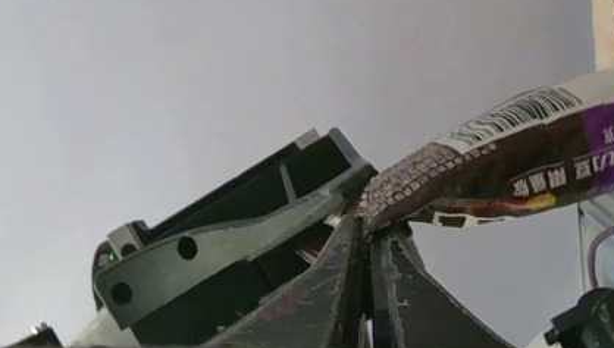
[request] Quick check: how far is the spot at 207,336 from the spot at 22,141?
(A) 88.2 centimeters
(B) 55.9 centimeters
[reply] (B) 55.9 centimeters
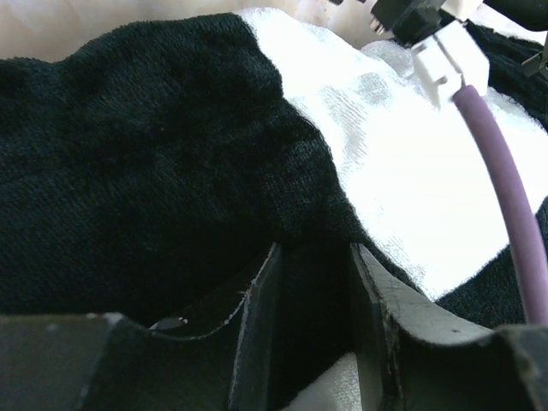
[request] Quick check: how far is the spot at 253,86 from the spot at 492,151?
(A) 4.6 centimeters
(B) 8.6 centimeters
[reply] (B) 8.6 centimeters
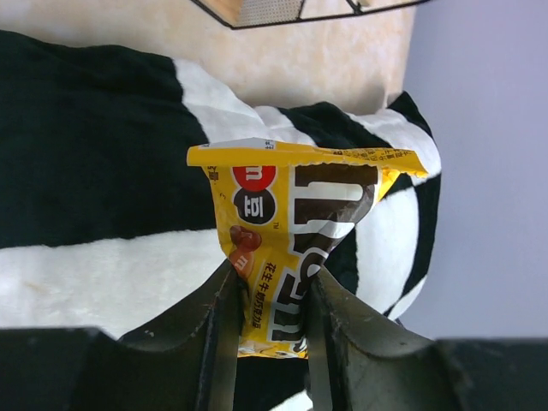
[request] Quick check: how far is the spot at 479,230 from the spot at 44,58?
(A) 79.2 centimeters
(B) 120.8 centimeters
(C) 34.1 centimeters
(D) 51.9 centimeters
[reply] (A) 79.2 centimeters
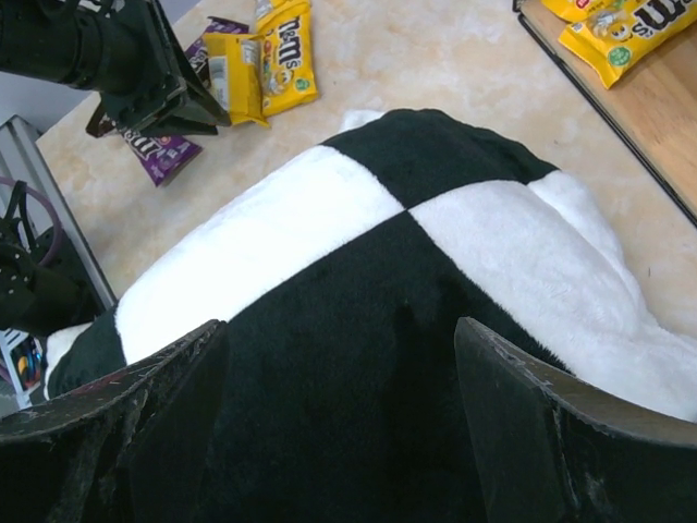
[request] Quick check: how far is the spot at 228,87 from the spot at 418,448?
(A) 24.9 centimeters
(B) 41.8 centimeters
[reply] (B) 41.8 centimeters
